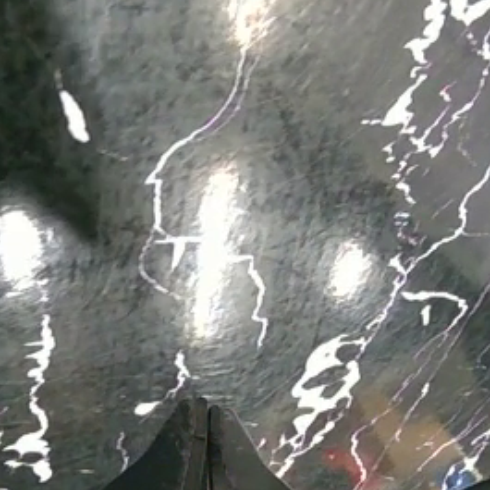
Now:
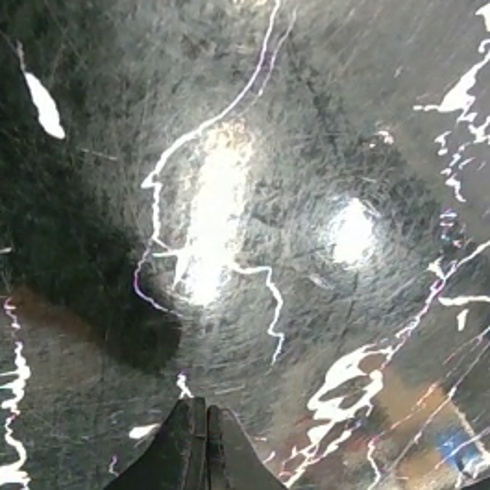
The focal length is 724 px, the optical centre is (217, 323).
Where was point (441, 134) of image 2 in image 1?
[387, 144]
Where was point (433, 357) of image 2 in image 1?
[404, 351]
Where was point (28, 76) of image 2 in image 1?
[63, 93]
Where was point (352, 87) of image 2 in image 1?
[310, 104]
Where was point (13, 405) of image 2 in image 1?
[39, 374]
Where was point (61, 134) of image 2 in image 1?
[86, 138]
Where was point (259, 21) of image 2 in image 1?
[234, 52]
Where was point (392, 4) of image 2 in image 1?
[337, 40]
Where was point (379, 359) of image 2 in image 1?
[354, 350]
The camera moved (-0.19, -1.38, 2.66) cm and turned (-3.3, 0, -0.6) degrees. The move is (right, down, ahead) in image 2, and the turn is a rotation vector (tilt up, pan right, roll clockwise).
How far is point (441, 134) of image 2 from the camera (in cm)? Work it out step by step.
Same point in image 1: (387, 144)
Lens distortion: small
Corrected for the turn = (387, 144) rotated by (3.3, 0, 0.6) degrees = (392, 101)
Parallax in x = 392 − 441 = -49 px
Pixels from centre = 392 − 217 = 175 px
Depth = (focal length × move right − pixels from centre × move ahead) / parallax = (724 × (-0.19) − 175 × 2.66) / (-49) = (-137.56 − 465.5) / (-49) = -603.06 / (-49) = 12.3 cm
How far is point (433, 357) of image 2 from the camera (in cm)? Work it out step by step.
Same point in image 1: (404, 351)
Lens distortion: small
Corrected for the turn = (404, 351) rotated by (3.3, 0, 0.6) degrees = (404, 311)
Parallax in y = 311 − 357 = -46 px
Pixels from centre = 311 − 323 = -12 px
Depth = (focal length × move down − pixels from centre × move ahead) / parallax = (724 × (-1.38) − (-12) × 2.66) / (-46) = (-999.12 − (-31.92)) / (-46) = -967.2 / (-46) = 21.0 cm
